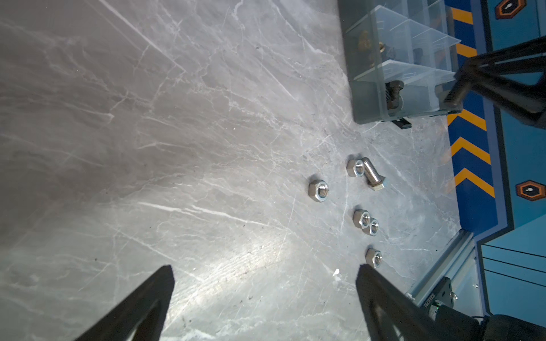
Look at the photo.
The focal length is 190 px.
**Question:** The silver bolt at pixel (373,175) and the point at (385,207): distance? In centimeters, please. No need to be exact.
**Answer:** 8

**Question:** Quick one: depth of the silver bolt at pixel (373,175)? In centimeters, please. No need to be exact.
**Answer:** 29

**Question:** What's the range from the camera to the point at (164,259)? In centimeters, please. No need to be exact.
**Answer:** 16

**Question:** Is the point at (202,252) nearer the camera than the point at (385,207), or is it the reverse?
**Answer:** point at (202,252)

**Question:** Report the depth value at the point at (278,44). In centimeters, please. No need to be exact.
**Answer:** 22

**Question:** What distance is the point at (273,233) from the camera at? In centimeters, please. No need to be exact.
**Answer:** 21

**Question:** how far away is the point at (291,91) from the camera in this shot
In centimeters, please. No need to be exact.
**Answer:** 23

